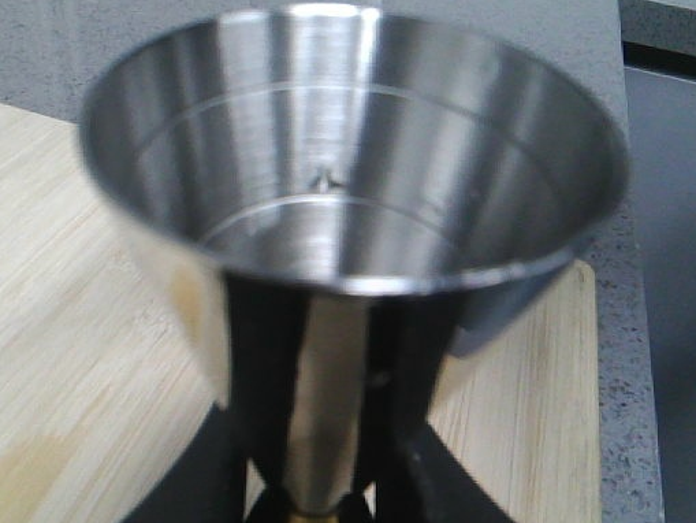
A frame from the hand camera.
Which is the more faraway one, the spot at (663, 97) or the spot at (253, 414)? spot at (663, 97)
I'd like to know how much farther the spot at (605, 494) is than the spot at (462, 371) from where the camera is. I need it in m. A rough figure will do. 0.14
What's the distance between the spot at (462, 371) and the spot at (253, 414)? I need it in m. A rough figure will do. 0.02
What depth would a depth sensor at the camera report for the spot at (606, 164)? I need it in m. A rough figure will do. 0.08
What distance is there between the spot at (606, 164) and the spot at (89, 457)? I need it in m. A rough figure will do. 0.14
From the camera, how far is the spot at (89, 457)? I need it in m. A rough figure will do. 0.17
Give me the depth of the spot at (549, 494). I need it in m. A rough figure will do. 0.19
